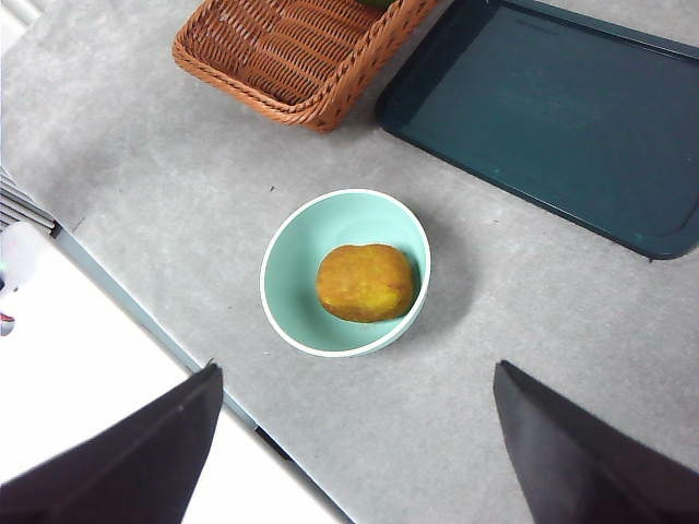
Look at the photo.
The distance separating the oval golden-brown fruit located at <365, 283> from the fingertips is 21 cm.
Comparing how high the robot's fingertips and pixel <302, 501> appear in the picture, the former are higher.
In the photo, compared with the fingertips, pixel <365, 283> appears higher.
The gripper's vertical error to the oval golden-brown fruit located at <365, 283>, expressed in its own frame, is 6 cm down.
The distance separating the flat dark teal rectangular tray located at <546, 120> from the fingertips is 33 cm.
